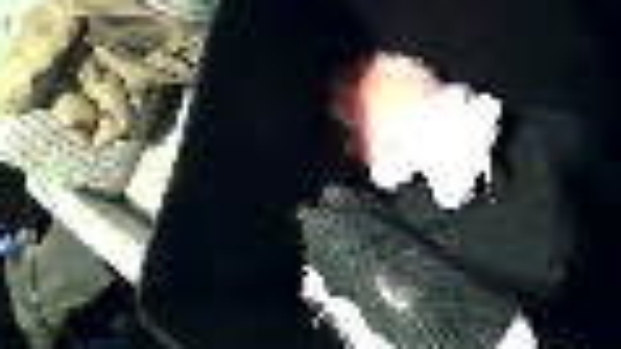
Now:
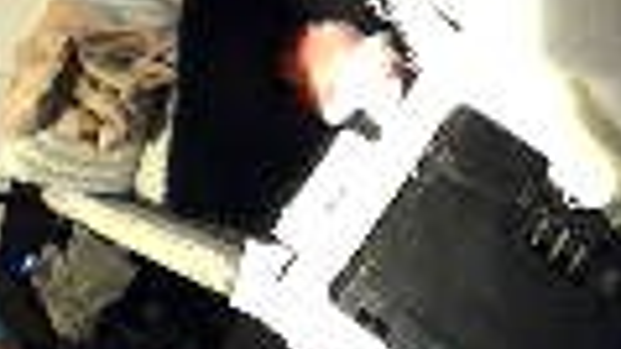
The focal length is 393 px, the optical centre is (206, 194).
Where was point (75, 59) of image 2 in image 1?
[84, 40]
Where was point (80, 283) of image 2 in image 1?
[51, 279]
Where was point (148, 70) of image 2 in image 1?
[163, 65]
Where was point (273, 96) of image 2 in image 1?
[309, 137]
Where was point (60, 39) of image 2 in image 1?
[71, 14]
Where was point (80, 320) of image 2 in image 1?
[46, 315]
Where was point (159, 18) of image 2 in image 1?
[188, 10]
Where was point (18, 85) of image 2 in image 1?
[17, 57]
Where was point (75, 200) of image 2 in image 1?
[57, 193]
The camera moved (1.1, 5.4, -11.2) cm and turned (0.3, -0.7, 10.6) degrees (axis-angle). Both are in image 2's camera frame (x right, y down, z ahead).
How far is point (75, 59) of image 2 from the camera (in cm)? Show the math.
Match in image 1: (84, 40)
Lens distortion: too large to triangulate
Depth ≈ 91.7 cm
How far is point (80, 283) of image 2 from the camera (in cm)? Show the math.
Match in image 1: (51, 279)
Lens distortion: too large to triangulate
Depth ≈ 135.2 cm
